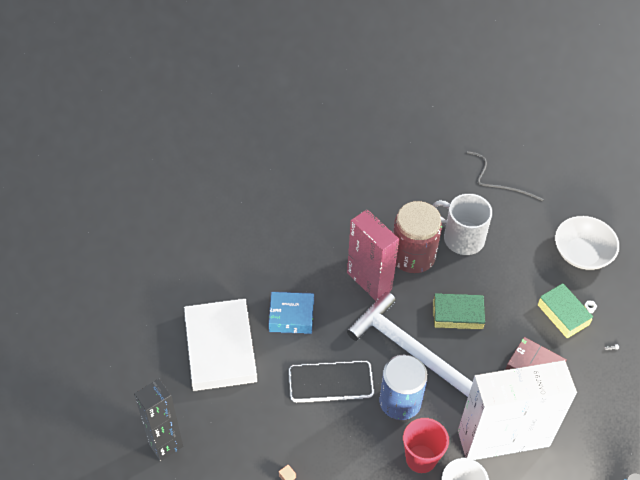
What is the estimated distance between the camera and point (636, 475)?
1580mm

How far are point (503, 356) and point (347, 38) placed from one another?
86.4 cm

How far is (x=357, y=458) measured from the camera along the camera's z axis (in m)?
1.726

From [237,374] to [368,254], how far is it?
0.317 meters

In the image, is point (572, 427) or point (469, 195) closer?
point (572, 427)

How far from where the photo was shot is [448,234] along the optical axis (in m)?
1.957

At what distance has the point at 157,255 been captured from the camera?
6.428 ft

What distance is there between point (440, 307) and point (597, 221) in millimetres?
375

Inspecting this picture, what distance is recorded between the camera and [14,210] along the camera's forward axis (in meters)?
2.016

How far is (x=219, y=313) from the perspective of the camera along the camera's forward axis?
1.853 metres

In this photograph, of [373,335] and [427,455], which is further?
[373,335]

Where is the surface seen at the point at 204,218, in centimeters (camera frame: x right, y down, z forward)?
(-23.0, -4.3, 201.2)

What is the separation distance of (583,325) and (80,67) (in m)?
1.215

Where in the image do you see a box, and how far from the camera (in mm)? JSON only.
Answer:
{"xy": [372, 254], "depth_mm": 1808}

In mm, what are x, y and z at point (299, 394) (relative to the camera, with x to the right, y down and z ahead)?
(-36, 273, 1784)

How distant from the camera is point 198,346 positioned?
1.813 metres

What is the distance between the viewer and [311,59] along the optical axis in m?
2.271

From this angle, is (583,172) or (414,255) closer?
(414,255)

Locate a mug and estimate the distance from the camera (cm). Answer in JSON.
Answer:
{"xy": [467, 215], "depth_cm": 199.6}
